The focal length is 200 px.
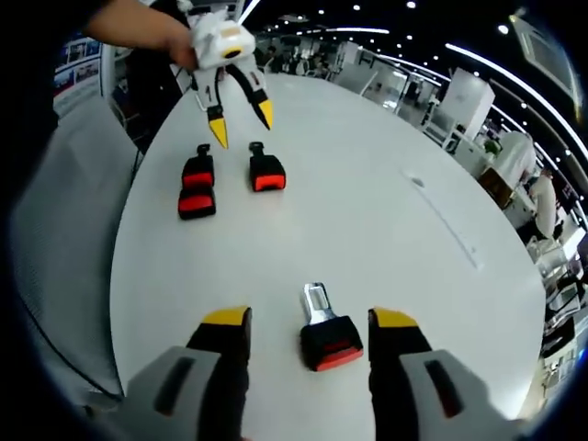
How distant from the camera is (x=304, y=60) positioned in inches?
152.03

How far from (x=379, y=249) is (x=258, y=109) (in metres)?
0.26

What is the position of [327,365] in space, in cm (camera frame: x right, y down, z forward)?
(2.3, 11.8, 13.2)

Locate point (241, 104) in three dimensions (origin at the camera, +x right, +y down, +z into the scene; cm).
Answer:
(-20.5, -42.0, 55.9)

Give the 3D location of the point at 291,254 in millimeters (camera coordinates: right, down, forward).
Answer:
(-10, 34, 223)

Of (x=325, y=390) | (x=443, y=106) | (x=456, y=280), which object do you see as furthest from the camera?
(x=443, y=106)

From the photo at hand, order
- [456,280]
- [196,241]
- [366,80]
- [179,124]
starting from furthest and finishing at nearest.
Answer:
1. [366,80]
2. [179,124]
3. [456,280]
4. [196,241]

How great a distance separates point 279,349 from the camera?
0.502 ft

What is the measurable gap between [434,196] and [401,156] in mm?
169

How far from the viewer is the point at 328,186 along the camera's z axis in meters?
0.32

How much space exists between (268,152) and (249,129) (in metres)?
0.13

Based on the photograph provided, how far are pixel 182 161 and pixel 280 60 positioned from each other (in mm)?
5444

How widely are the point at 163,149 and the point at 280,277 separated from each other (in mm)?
378

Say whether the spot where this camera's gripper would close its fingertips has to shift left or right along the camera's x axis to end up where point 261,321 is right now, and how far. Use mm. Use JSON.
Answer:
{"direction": "left", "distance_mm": 41}

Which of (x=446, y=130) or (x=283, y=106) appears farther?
(x=446, y=130)

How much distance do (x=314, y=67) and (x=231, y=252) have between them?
577.3cm

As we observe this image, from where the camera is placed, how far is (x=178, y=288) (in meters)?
0.17

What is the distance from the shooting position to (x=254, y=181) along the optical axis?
27.2 centimetres

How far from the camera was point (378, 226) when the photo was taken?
27.9cm

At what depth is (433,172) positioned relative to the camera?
0.49 m

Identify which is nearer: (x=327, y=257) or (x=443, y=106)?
(x=327, y=257)

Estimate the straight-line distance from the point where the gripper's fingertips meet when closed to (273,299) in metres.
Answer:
0.07

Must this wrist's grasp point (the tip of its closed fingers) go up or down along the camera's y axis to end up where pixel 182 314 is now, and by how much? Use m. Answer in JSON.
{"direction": "down", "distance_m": 0.027}

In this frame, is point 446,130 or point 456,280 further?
point 446,130

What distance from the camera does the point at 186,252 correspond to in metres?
0.20

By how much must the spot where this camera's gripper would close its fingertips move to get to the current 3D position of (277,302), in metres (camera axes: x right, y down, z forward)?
(-0.027, 0.016, 0.058)

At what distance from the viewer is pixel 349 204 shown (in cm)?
29.8
